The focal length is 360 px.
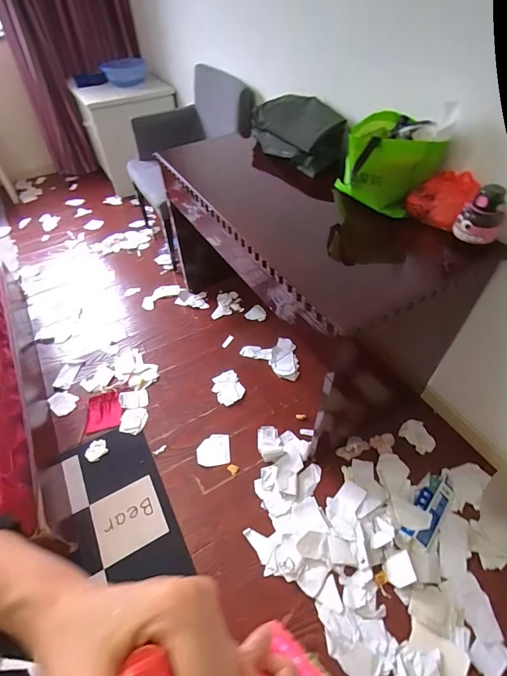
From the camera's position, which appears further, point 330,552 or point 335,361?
point 335,361

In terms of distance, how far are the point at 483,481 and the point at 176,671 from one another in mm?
1382

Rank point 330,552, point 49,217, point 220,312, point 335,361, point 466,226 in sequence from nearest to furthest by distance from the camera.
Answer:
point 466,226, point 330,552, point 335,361, point 220,312, point 49,217

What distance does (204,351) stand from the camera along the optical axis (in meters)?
1.65

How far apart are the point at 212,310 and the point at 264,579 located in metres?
1.17

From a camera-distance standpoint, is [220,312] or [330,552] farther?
[220,312]

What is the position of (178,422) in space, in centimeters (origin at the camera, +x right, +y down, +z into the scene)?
(-29.9, 33.8, 142.0)

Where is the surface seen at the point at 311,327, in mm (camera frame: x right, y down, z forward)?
(264, -48, 1616)

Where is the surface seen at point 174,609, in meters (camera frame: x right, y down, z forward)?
(-0.038, 0.130, 0.169)

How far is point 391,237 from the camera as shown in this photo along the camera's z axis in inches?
43.48

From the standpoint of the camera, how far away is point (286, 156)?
1.32 meters

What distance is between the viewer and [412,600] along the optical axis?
3.326 feet

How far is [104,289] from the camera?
192.1 centimetres

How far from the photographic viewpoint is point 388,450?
1303 millimetres

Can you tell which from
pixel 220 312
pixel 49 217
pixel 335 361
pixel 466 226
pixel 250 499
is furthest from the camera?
pixel 49 217

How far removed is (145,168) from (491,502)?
2.14 m

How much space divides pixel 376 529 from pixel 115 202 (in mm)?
2451

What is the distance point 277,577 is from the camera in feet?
3.52

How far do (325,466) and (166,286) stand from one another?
1221mm

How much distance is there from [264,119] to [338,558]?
62.79 inches

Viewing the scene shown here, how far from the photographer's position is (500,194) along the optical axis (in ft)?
2.84

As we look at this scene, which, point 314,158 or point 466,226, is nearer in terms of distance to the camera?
point 466,226

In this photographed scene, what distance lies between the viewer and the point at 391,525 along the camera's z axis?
1125 mm
